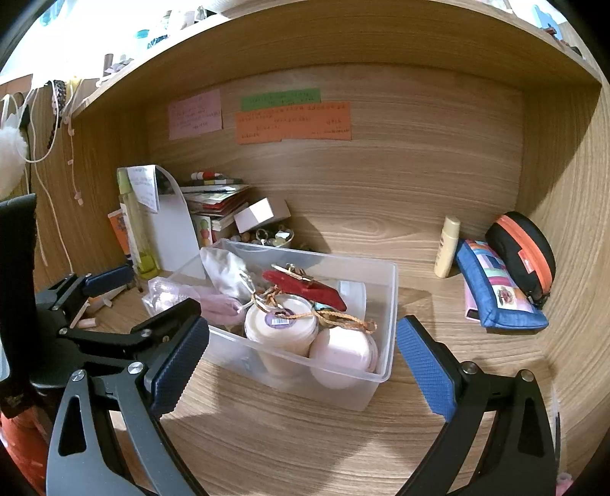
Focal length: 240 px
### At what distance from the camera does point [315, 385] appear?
174 mm

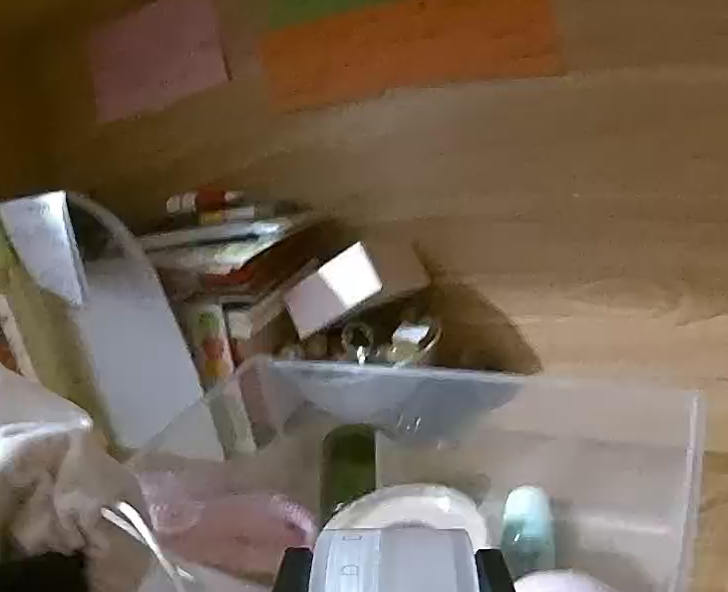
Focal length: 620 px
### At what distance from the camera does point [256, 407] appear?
372 mm

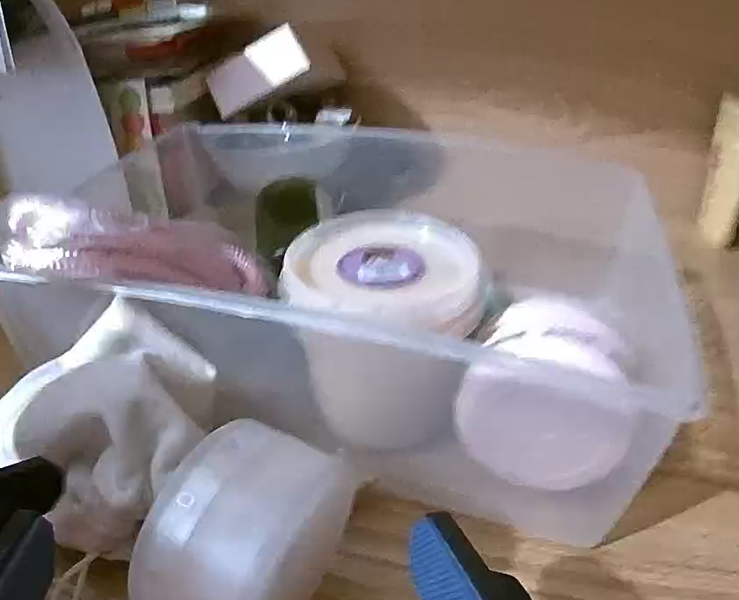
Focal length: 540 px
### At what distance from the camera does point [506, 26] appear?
338 mm

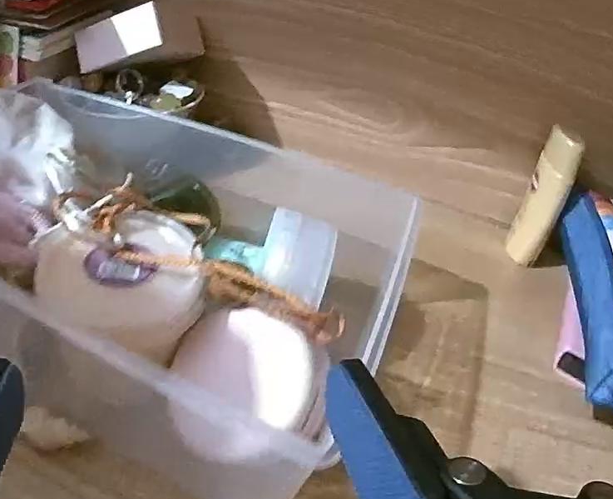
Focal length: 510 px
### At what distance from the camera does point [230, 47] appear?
380 mm

